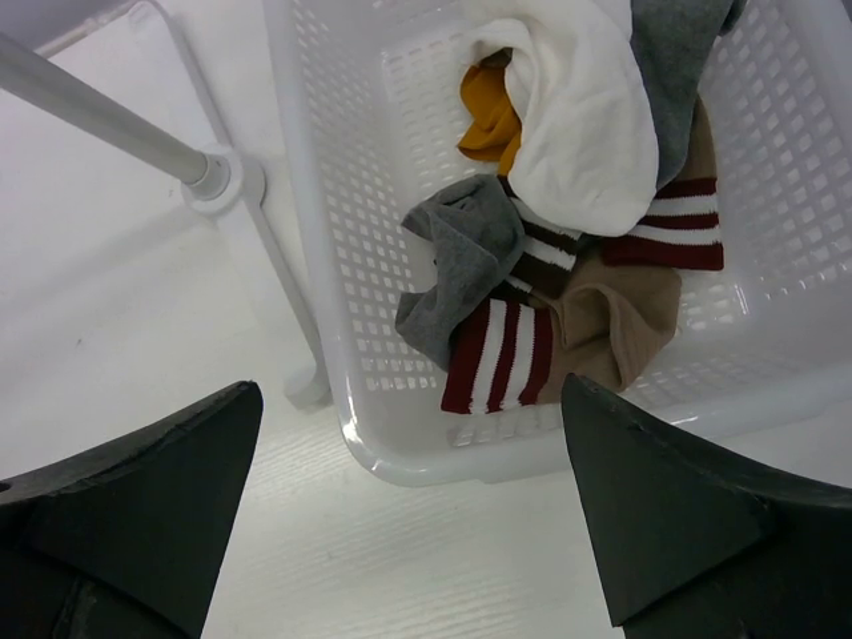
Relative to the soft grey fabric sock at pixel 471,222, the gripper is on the left.
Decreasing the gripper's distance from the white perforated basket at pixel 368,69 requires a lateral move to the left.
